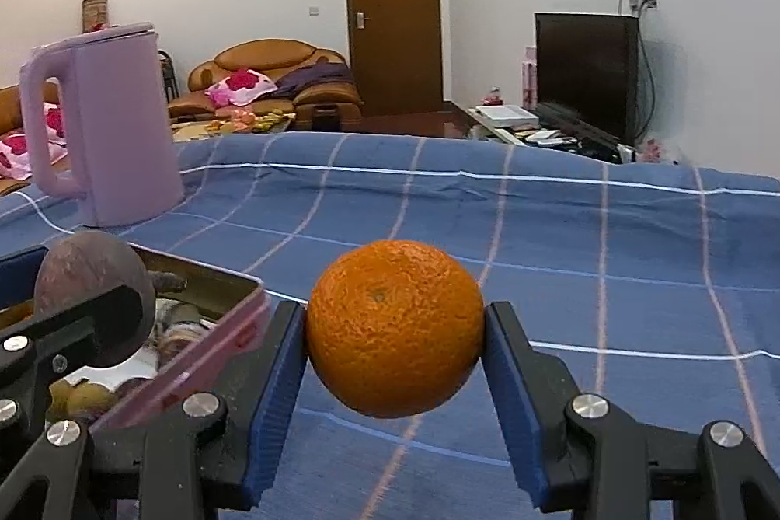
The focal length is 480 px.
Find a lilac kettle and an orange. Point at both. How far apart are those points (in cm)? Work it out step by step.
Lilac kettle: at (123, 178), depth ≈ 46.4 cm
Orange: at (395, 312), depth ≈ 10.5 cm
Gap in the image plane ≈ 29.6 cm
Depth gap = 46.4 - 10.5 = 35.9 cm
Distance = sqrt(gap in the image plane^2 + depth gap^2) = sqrt(29.6^2 + 35.9^2) = 46.5 cm
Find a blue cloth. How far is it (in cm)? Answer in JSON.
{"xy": [680, 287], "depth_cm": 30.2}
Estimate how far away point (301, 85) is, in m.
3.54
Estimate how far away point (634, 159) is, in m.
1.36
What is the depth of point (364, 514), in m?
0.17
